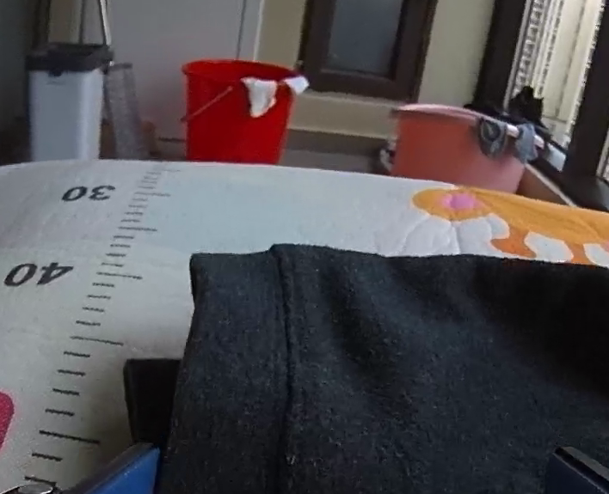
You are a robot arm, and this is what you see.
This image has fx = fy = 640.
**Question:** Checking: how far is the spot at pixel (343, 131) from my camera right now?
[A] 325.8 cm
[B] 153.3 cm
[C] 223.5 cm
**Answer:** [C] 223.5 cm

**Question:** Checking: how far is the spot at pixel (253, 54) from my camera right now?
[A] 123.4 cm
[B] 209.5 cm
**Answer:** [B] 209.5 cm

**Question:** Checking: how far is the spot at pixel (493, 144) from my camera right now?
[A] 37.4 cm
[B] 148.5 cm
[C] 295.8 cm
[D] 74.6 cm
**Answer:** [B] 148.5 cm

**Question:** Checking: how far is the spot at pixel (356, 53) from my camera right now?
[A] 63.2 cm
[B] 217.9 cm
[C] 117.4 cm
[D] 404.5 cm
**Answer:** [B] 217.9 cm

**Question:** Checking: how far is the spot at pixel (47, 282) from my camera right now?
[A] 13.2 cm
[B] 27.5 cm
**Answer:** [B] 27.5 cm

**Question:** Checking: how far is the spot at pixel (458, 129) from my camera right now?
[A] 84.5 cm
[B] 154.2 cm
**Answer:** [B] 154.2 cm

